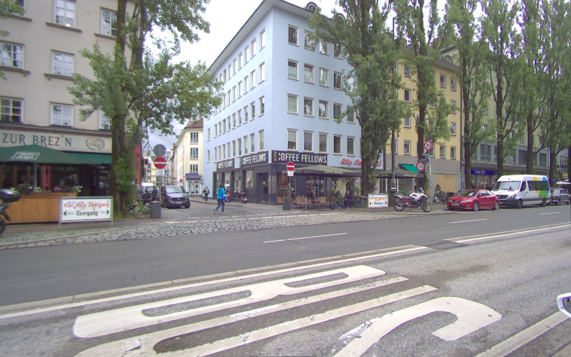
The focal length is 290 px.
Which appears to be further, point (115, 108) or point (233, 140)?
point (233, 140)

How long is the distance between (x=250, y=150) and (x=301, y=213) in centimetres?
1452

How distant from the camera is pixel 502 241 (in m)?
7.02

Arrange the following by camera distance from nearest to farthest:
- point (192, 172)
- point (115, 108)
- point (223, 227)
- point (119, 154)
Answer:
point (223, 227), point (115, 108), point (119, 154), point (192, 172)

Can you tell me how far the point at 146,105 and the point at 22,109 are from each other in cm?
812

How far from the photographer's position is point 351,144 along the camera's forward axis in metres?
29.3

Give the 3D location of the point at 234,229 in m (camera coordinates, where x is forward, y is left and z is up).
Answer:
(10.59, 1.91, -1.70)

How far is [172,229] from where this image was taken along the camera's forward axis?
401 inches

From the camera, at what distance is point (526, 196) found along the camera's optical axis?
23208mm

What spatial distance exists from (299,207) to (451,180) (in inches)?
1071

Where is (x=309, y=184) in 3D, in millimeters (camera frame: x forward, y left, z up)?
(26624, -1980, -301)

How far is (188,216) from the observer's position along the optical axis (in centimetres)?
1443

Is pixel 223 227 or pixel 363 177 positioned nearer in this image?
pixel 223 227

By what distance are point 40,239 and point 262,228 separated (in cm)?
655

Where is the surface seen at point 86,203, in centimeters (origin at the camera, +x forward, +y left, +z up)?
(996, 685, -75)

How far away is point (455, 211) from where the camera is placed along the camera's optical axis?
55.5 feet

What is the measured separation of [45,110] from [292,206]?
15.7m

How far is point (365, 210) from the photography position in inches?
646

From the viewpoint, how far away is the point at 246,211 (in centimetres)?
1739

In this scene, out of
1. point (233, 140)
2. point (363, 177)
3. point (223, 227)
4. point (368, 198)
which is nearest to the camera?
point (223, 227)

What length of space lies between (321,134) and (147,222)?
63.0ft

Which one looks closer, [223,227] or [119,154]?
[223,227]

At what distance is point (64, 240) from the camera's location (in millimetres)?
8411
